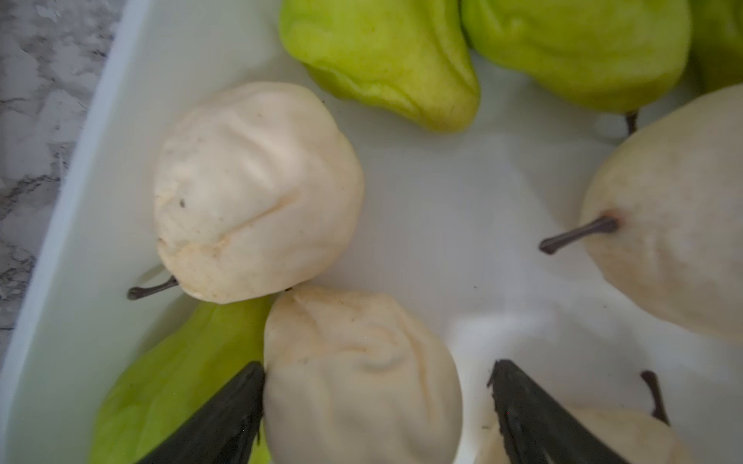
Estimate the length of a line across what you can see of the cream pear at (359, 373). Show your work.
True size ≈ 6.5 cm
Endpoints: (266, 373), (457, 373)
Size in the image = 457 − 266 = 191 px
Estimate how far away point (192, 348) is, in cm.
11.0
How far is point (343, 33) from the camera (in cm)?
8.6
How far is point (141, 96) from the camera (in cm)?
8.3
